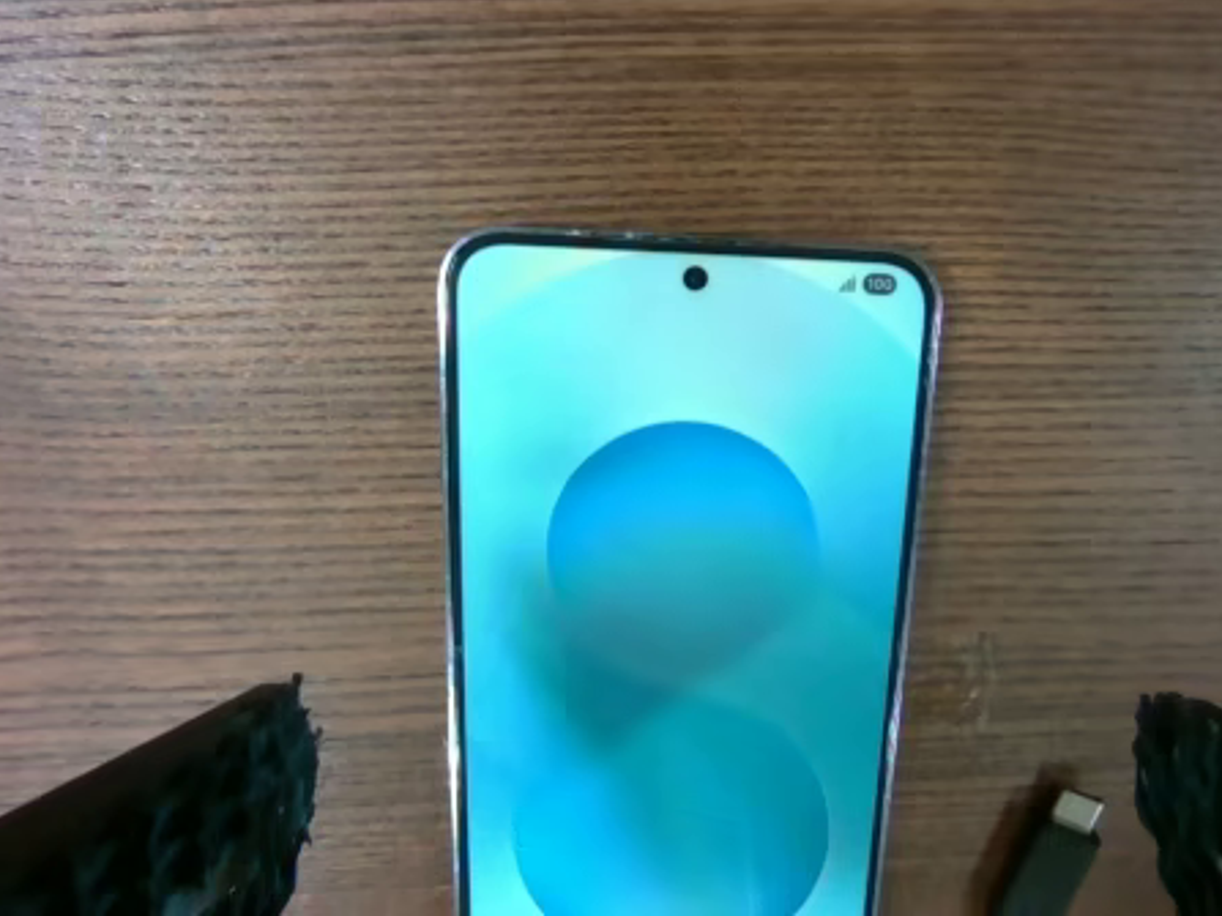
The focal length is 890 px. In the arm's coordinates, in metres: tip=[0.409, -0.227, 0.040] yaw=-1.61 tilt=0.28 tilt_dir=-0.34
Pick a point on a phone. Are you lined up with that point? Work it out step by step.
Phone: at (690, 381)
Spot straight below the gripper: (712, 598)
Error right in the image ~ -0.003 m
Error up in the image ~ 0.034 m
Image right, in the arm's axes = (cos(yaw), sin(yaw)) = (cos(-1.61), sin(-1.61)) = (-0.039, -0.999)
Image up, in the arm's axes = (-sin(yaw), cos(yaw)) = (0.999, -0.039)
Move = error right * image right + error up * image up = -0.003 * (-0.039, -0.999) + 0.034 * (0.999, -0.039) = (0.034, 0.002) m
New position = tip + move = (0.409, -0.227) + (0.034, 0.002) = (0.443, -0.225) m
Length of the move = sqrt(0.034**2 + 0.002**2) = 0.034 m
Lined up (within 0.02 m)? 0.034 >= 0.02, so no
